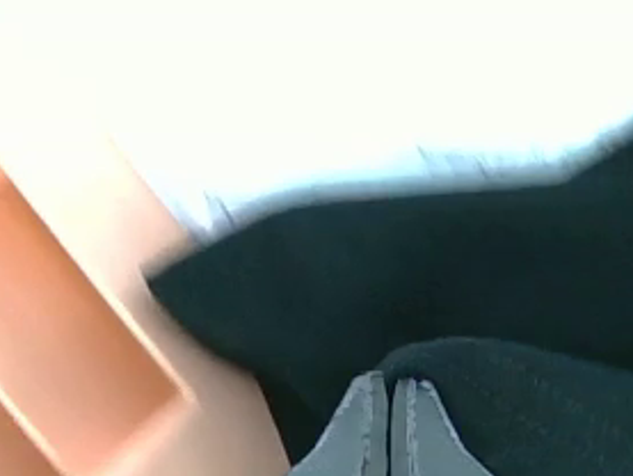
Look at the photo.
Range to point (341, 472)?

3.9 inches.

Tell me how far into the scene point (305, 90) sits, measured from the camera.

9.4 inches.

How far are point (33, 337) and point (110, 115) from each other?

2.6 inches.

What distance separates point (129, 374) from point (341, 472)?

6.4 inches.

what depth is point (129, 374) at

9.9 inches.

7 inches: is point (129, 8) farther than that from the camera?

Yes.

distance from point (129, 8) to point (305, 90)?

2.1 inches.

